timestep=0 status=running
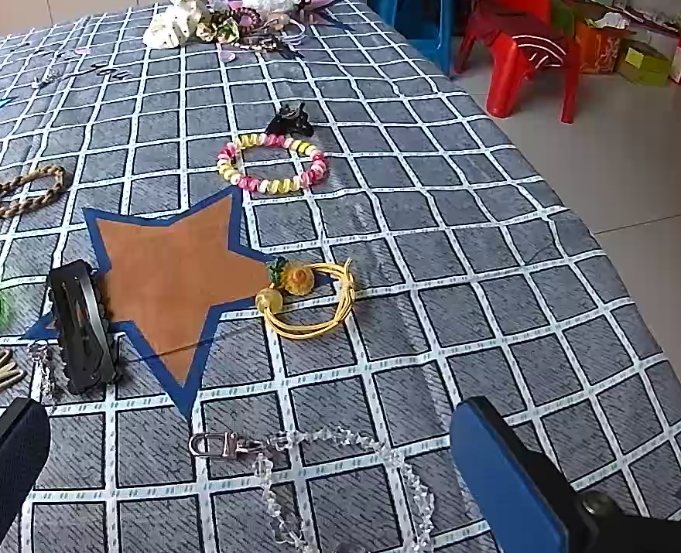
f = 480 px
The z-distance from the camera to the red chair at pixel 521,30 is 54 inches.
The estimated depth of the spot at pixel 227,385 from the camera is 8 inches.
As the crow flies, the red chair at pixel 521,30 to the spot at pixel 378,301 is 60 inches.
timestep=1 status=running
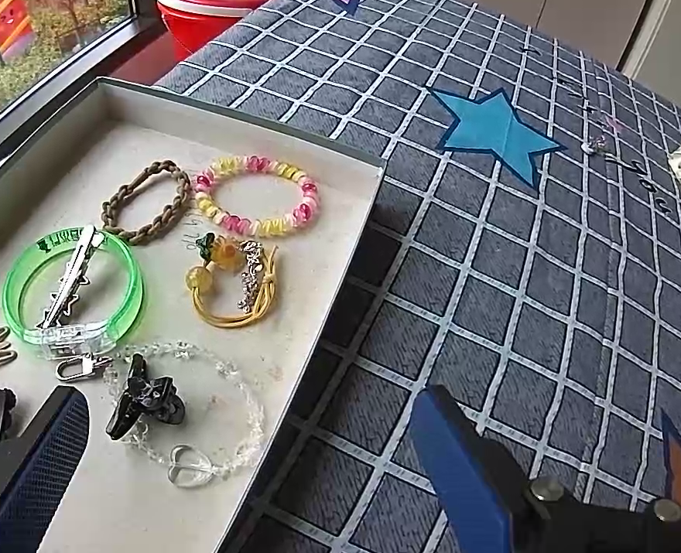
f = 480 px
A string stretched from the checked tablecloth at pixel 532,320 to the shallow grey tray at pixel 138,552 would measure 10 inches.
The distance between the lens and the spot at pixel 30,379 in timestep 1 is 8 inches.
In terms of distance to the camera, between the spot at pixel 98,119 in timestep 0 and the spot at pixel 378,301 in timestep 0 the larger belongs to the spot at pixel 98,119 in timestep 0.
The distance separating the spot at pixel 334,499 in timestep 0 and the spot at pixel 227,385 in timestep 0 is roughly 3 inches.
